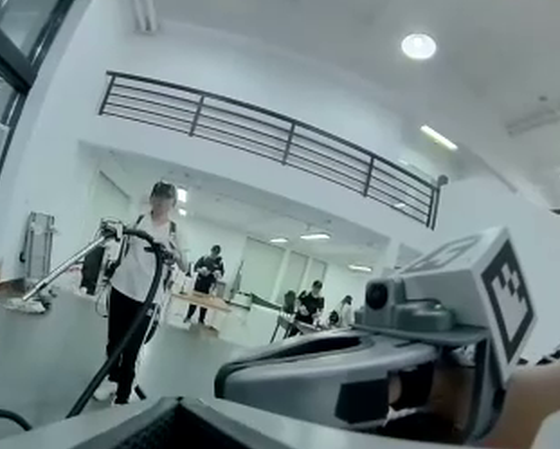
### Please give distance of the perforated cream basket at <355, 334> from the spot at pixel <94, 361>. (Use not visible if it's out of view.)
not visible

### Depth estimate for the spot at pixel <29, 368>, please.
Approximately 1.19 m

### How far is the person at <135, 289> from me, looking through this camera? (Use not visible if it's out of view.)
Approximately 1.63 m

